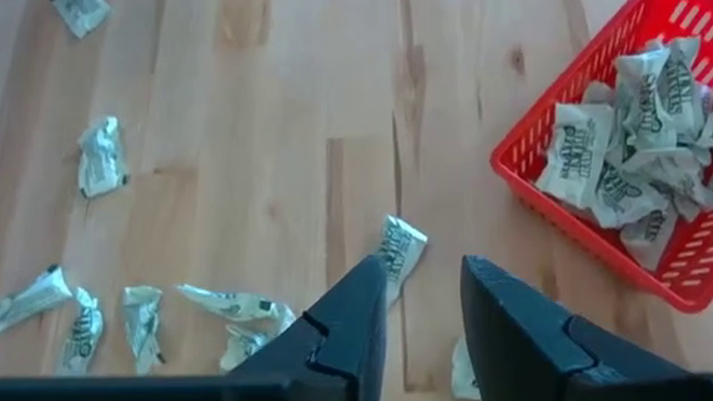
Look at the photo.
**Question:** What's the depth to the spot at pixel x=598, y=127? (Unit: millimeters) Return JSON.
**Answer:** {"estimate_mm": 249}

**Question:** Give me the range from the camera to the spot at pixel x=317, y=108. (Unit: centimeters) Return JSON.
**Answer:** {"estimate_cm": 32.5}

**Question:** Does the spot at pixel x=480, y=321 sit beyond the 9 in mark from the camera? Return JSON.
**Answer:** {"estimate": false}

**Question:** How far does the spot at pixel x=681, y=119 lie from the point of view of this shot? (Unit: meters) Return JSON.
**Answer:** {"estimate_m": 0.236}

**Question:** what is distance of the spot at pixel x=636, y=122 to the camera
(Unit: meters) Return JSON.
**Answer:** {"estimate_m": 0.241}

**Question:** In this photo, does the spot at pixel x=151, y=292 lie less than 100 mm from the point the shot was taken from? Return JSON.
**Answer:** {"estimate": false}

